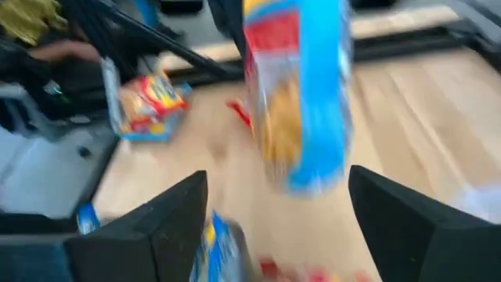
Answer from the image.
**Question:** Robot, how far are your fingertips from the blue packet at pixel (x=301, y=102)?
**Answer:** Roughly 3.9 cm.

